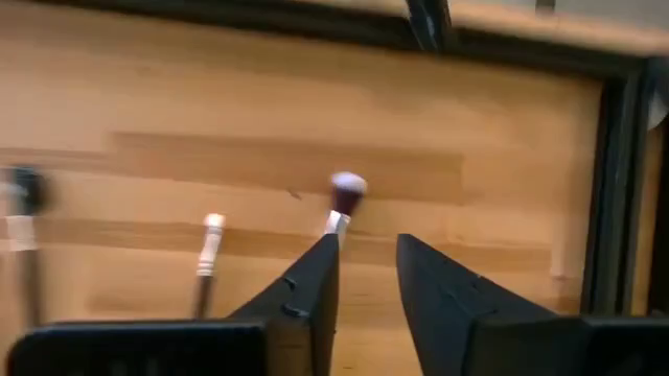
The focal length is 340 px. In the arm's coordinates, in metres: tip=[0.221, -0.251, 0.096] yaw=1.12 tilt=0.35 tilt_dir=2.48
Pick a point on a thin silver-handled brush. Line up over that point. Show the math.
Thin silver-handled brush: at (214, 220)
Spot straight below the gripper: (343, 213)
Offset right in the picture ≈ -0.080 m
Offset up in the picture ≈ -0.003 m
Picture right, in the arm's axes = (cos(yaw), sin(yaw)) = (cos(1.12), sin(1.12)) = (0.436, 0.900)
Picture up, in the arm's axes = (-sin(yaw), cos(yaw)) = (-0.900, 0.436)
Move = offset right × picture right + offset up × picture up = -0.080 × (0.436, 0.900) + (-0.003) × (-0.900, 0.436) = (-0.032, -0.073) m
Goal = tip + move = (0.221, -0.251) + (-0.032, -0.073) = (0.189, -0.324) m
Length of the move = √((-0.032)² + (-0.073)²) = 0.080 m
Lined up before the move (within 0.02 m)? 0.080 ≥ 0.02, so no
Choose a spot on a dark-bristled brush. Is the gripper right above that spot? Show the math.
Dark-bristled brush: at (26, 186)
Spot straight below the gripper: (343, 213)
Offset right in the picture ≈ -0.184 m
Offset up in the picture ≈ 0.018 m
Picture right, in the arm's axes = (cos(yaw), sin(yaw)) = (cos(1.12), sin(1.12)) = (0.436, 0.900)
Picture up, in the arm's axes = (-sin(yaw), cos(yaw)) = (-0.900, 0.436)
Move = offset right × picture right + offset up × picture up = -0.184 × (0.436, 0.900) + 0.018 × (-0.900, 0.436) = (-0.096, -0.158) m
Goal = tip + move = (0.221, -0.251) + (-0.096, -0.158) = (0.125, -0.409) m
Length of the move = √((-0.096)² + (-0.158)²) = 0.185 m
Lined up (within 0.02 m)? 0.185 ≥ 0.02, so no
